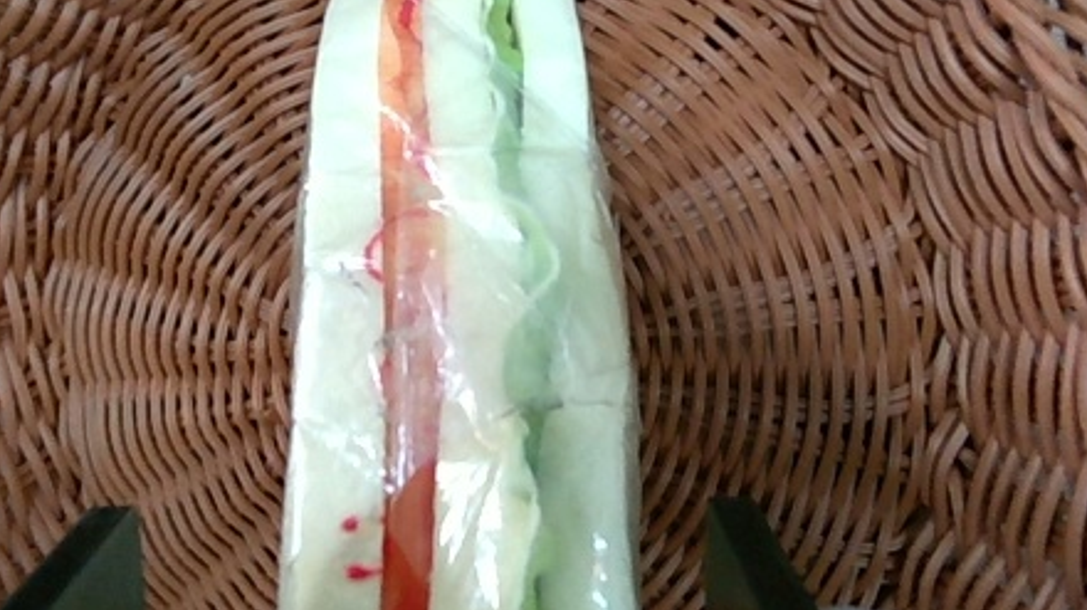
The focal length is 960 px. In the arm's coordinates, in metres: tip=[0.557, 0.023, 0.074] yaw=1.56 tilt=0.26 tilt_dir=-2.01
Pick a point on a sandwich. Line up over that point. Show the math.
Sandwich: at (458, 551)
Where the gripper would land: (417, 471)
Offset right in the picture ≈ 0.018 m
Offset up in the picture ≈ 0.006 m (as if seen from straight overhead; perspective puts the point's pixel below the landing spot)
Picture right, in the arm's axes = (cos(yaw), sin(yaw)) = (cos(1.56), sin(1.56)) = (0.011, 1.000)
Picture up, in the arm's axes = (-sin(yaw), cos(yaw)) = (-1.000, 0.011)
Move = offset right × picture right + offset up × picture up = 0.018 × (0.011, 1.000) + 0.006 × (-1.000, 0.011) = (-0.006, 0.018) m
New position = tip + move = (0.557, 0.023) + (-0.006, 0.018) = (0.551, 0.041) m
Distance to move = √((-0.006)² + 0.018²) = 0.019 m
Lined up before the move (within 0.02 m)? 0.019 < 0.02, so yes
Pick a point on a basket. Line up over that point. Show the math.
Basket: at (930, 280)
Where the gripper would land: (417, 471)
Offset right in the picture ≈ 0.094 m
Offset up in the picture ≈ 0.025 m
Picture right, in the arm's axes = (cos(yaw), sin(yaw)) = (cos(1.56), sin(1.56)) = (0.011, 1.000)
Picture up, in the arm's axes = (-sin(yaw), cos(yaw)) = (-1.000, 0.011)
Move = offset right × picture right + offset up × picture up = 0.094 × (0.011, 1.000) + 0.025 × (-1.000, 0.011) = (-0.024, 0.094) m
New position = tip + move = (0.557, 0.023) + (-0.024, 0.094) = (0.533, 0.117) m
Distance to move = √((-0.024)² + 0.094²) = 0.097 m
Lined up before the move (within 0.02 m)? 0.097 ≥ 0.02, so no
